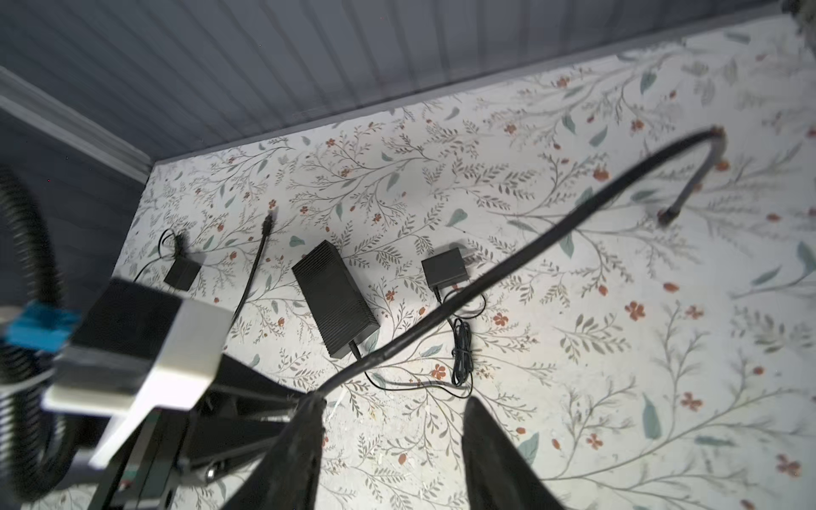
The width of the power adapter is 7.1 centimeters.
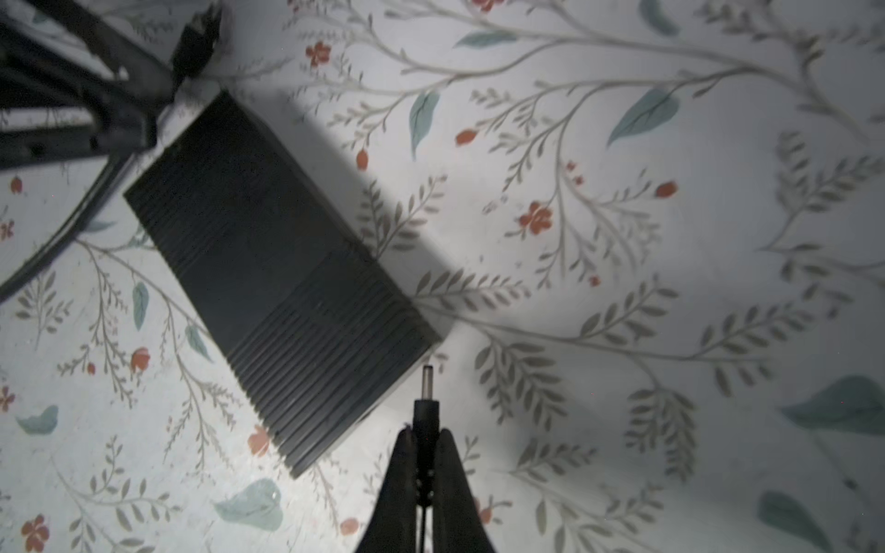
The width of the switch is 6.6 centimeters.
